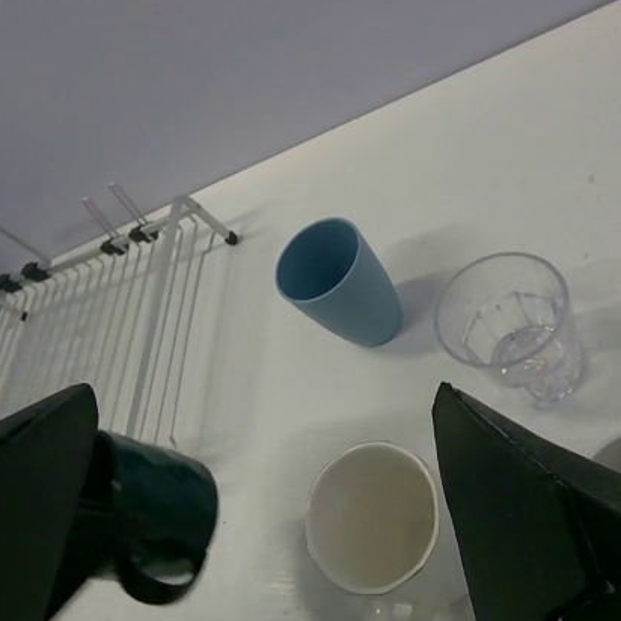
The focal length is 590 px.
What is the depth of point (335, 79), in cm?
65.2
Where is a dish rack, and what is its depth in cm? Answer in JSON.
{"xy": [101, 317], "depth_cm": 80.1}
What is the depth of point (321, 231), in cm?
48.4
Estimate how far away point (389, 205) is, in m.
0.59
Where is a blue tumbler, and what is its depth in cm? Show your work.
Pixel: (317, 276)
Endpoints: (300, 233), (375, 346)
Size in the image = √((375 − 300)² + (346 − 233)²) = 136 px
Actual size ≈ 11.6 cm
Distance from the camera = focal length × actual size ÷ size in the image = 590 × 11.6 ÷ 136 = 50.3 cm
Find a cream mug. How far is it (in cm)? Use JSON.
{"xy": [380, 532], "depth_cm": 36.3}
